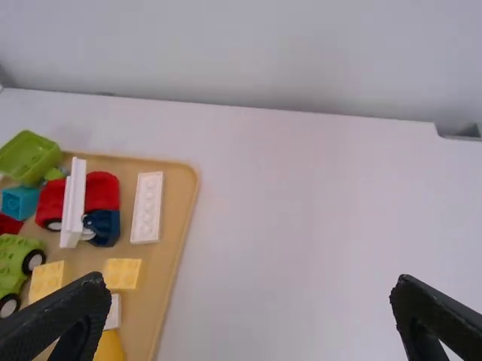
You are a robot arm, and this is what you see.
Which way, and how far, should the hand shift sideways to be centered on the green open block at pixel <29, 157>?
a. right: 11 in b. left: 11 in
b.
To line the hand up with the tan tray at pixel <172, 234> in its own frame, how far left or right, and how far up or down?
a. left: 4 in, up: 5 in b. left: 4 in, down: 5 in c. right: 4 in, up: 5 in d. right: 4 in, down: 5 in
b.
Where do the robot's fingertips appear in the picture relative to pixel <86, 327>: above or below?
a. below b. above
b.
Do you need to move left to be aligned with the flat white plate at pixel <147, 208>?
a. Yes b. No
a.
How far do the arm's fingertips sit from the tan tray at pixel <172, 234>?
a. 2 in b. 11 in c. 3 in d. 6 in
b.
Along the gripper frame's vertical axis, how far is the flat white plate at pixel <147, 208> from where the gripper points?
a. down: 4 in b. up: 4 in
a.
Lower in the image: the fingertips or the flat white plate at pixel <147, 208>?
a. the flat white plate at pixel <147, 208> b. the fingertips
b.
